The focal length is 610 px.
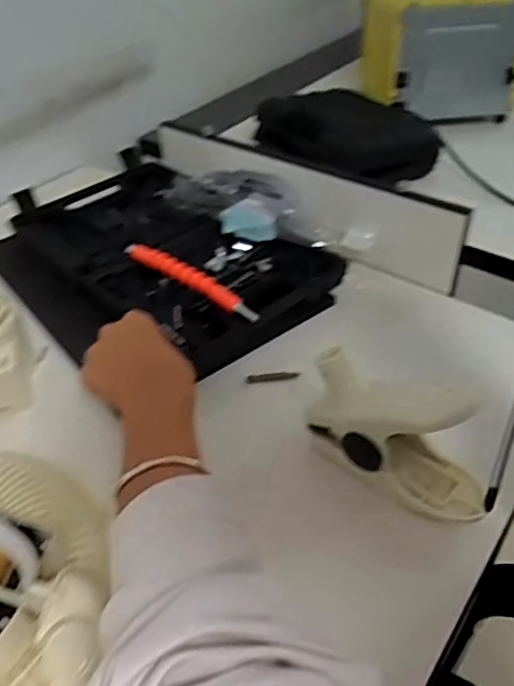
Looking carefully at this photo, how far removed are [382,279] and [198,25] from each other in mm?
764

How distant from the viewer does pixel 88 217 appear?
2.346 feet

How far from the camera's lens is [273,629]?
0.214 metres

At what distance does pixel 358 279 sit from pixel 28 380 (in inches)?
13.40

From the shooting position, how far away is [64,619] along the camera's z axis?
12.82 inches

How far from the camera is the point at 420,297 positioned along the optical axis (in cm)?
62.4

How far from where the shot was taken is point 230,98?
1054 mm

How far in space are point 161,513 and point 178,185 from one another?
0.475 m

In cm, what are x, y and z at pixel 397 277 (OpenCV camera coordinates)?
(14.8, -6.8, 64.1)

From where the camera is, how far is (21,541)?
1.080 ft

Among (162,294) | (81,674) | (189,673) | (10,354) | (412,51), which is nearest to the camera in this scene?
(189,673)

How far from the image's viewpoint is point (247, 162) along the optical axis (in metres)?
0.699

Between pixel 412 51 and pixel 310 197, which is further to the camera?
pixel 412 51

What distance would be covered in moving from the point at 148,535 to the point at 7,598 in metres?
0.119

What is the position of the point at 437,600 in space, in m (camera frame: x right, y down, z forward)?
(0.116, 0.165, 0.394)

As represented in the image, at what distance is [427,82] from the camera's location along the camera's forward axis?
878mm

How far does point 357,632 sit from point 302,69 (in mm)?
970

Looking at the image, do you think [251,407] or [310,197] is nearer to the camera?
[251,407]

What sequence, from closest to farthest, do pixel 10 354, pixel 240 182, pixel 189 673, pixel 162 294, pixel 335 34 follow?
pixel 189 673
pixel 10 354
pixel 162 294
pixel 240 182
pixel 335 34

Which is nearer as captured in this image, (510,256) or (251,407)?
(251,407)

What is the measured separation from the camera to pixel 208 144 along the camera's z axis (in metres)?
0.719

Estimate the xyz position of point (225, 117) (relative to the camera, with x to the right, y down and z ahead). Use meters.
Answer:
(-0.057, -0.403, 1.086)

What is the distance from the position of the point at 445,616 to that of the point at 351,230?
1.193ft
